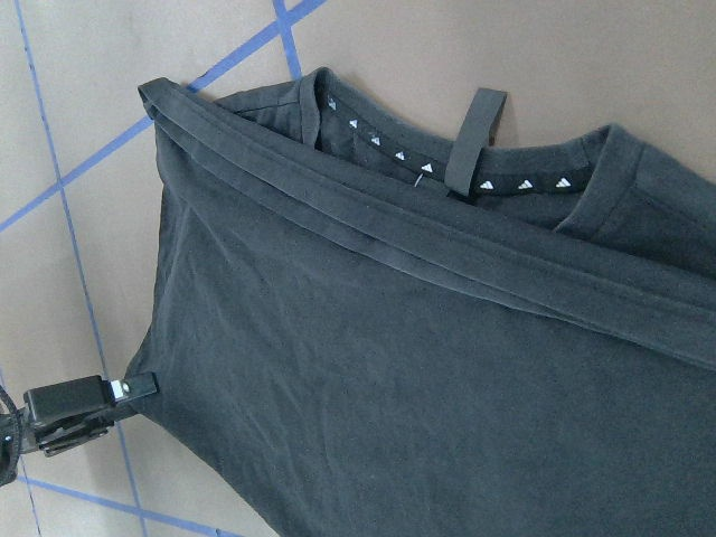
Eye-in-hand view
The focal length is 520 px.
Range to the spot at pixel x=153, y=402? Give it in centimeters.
It's roughly 51.9 centimeters from the lens.
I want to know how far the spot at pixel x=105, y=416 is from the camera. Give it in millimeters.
482 millimeters from the camera.
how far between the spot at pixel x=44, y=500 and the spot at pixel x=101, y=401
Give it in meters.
The distance is about 0.494 meters.
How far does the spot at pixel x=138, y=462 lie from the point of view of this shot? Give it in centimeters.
That's 57.5 centimeters.
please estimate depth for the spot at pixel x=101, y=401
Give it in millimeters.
Roughly 450 millimeters from the viewpoint.
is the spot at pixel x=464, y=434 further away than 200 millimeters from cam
Yep.
